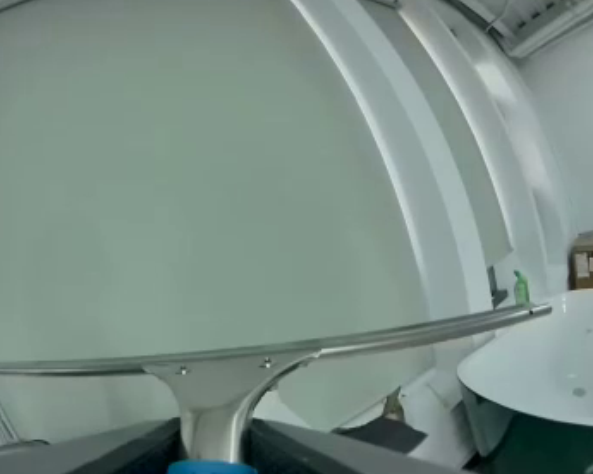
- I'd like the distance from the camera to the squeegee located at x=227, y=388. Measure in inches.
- Estimated at 3.6 inches.
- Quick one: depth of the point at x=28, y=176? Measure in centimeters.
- I'd estimate 49.6 centimeters.
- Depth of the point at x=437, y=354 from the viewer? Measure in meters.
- It's about 1.067 meters away.
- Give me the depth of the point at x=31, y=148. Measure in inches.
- The camera is 20.3 inches from the point at x=31, y=148.
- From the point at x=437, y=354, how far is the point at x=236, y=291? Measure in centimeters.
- roughly 94.2 centimeters
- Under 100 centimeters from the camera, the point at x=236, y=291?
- yep
